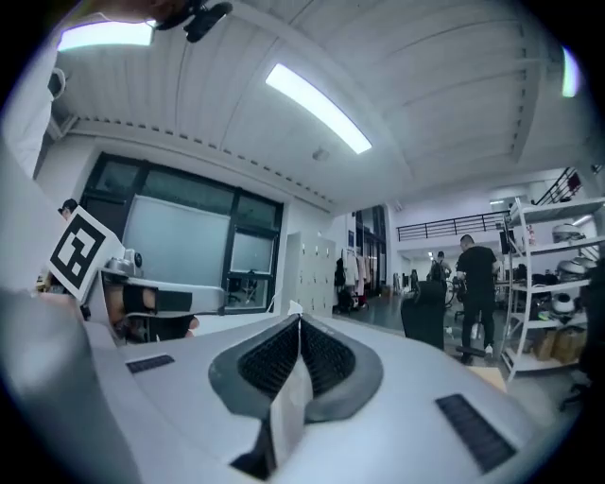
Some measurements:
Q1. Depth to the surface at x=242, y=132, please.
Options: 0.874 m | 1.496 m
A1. 1.496 m

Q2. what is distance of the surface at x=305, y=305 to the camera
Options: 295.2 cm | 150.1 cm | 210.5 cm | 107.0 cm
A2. 210.5 cm

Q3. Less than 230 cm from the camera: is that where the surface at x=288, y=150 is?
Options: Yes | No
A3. Yes

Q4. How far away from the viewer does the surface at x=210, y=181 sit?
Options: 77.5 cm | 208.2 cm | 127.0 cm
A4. 208.2 cm

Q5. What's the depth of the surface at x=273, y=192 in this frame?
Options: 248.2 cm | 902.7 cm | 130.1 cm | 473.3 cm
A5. 248.2 cm

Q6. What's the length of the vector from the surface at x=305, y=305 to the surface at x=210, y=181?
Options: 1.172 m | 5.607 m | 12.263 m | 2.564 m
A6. 2.564 m

